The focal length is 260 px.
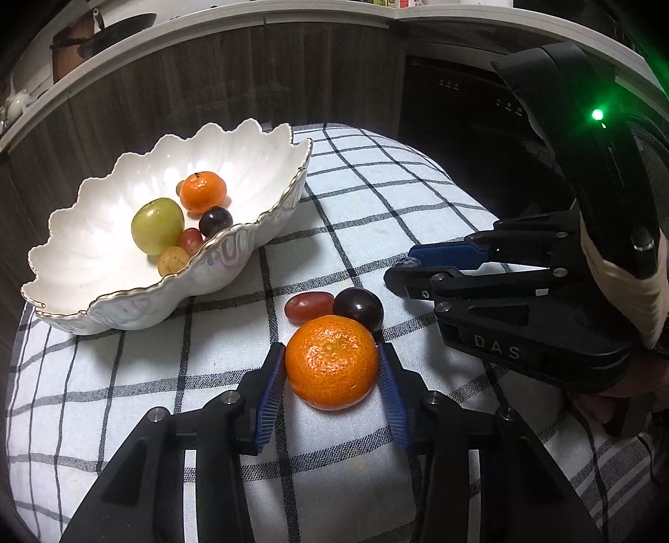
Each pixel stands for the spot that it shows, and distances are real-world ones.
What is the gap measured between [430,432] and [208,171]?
0.829ft

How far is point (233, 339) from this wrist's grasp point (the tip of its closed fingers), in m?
0.060

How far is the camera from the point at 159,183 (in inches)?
9.71

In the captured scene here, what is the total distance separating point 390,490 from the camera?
0.088 m

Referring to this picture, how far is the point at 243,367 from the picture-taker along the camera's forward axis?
13.2cm

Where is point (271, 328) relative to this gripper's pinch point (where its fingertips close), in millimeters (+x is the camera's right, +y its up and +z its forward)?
(-36, 9, 19)

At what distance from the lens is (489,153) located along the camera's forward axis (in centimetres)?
42.7

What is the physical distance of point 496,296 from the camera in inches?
3.59

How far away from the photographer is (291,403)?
4.68 inches

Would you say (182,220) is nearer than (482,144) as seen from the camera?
Yes

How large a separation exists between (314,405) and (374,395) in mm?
34

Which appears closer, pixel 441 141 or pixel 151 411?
pixel 151 411

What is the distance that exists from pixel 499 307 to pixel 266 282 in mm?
142

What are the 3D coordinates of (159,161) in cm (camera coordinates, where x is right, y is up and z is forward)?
(-21.6, 15.4, 24.1)

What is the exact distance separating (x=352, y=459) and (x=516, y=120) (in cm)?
56.9

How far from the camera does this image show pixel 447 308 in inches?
3.79

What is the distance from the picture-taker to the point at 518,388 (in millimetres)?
113

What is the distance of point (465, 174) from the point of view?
0.529 meters

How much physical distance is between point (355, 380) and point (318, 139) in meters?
0.362

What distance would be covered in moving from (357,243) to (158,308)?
0.145 meters

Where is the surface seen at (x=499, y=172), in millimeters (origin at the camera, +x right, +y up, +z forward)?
(359, 240, 425)

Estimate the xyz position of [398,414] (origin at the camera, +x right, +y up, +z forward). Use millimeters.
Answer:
(22, -43, 75)

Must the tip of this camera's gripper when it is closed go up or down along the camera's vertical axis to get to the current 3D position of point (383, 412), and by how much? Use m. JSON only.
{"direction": "down", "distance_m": 0.029}

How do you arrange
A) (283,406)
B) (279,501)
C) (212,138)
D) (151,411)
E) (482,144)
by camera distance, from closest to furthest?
(151,411) < (279,501) < (283,406) < (212,138) < (482,144)

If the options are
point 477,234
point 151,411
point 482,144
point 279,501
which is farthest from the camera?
point 482,144

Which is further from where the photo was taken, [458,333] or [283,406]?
[283,406]

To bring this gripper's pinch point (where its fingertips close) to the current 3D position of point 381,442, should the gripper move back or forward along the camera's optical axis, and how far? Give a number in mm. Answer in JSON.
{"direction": "back", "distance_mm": 26}
